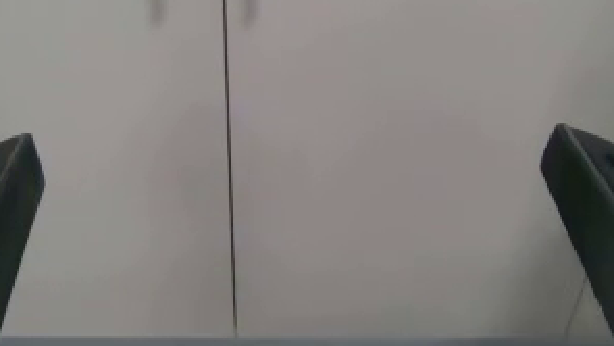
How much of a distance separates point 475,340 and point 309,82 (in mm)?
456

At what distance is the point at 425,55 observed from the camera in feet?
1.98

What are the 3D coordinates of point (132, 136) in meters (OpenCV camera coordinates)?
(-0.165, -0.034, 0.626)

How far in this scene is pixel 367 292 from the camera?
0.77 m

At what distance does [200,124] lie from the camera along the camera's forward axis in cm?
62.4

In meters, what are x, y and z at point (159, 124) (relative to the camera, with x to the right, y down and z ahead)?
(-0.138, -0.045, 0.620)

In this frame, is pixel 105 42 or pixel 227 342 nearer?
pixel 105 42

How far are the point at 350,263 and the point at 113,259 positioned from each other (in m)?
0.25

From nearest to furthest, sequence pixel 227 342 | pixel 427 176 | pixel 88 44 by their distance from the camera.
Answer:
pixel 88 44
pixel 427 176
pixel 227 342

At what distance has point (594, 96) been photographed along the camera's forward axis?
0.64 m

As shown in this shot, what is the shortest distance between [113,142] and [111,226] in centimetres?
10.3

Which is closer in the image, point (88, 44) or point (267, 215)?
point (88, 44)

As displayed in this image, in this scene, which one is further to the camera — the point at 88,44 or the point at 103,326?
the point at 103,326

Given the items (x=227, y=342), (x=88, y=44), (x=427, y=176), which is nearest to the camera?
(x=88, y=44)

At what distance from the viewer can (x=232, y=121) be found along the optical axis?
626 millimetres

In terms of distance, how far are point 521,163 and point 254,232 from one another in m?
0.27

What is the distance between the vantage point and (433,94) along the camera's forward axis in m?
0.63

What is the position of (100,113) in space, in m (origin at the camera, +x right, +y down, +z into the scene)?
(-0.189, -0.054, 0.608)

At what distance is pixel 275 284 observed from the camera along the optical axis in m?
0.75

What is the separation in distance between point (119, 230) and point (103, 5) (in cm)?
24.1

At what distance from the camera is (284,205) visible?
2.257 ft

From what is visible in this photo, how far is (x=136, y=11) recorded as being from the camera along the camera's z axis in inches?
21.95

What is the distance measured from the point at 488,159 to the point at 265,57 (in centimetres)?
24.1
